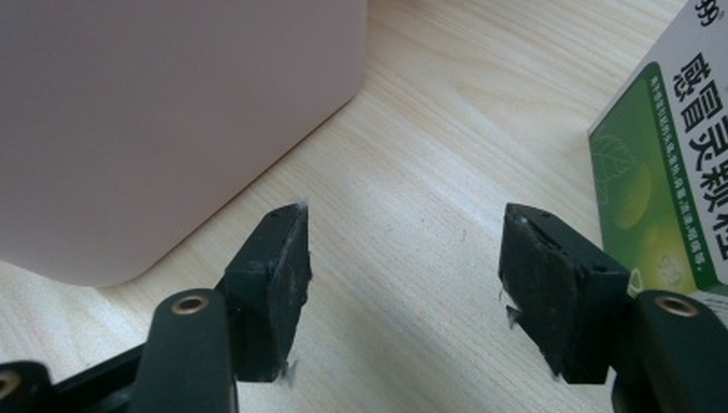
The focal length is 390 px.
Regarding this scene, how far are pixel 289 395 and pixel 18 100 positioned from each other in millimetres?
106

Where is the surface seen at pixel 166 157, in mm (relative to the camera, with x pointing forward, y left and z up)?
(118, 59, 15)

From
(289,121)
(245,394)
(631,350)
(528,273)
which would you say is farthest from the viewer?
(289,121)

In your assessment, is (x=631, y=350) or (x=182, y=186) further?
(x=182, y=186)

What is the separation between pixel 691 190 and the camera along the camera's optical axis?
107 mm

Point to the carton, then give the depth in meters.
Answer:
(682,152), 0.112 meters

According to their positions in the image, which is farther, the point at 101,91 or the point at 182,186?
the point at 182,186

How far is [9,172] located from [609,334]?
12.8 cm

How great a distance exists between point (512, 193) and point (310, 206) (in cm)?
8.3

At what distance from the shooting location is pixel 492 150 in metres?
0.169

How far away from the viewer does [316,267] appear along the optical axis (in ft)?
0.481

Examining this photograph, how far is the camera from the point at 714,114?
103 mm

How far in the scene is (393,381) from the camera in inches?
5.07

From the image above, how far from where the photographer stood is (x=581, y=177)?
163mm

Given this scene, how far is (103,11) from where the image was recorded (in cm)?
8.1

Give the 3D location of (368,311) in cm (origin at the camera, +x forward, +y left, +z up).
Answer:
(13.9, -0.2, -3.7)

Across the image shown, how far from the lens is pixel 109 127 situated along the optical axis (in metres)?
0.098

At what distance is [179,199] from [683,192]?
6.14 inches
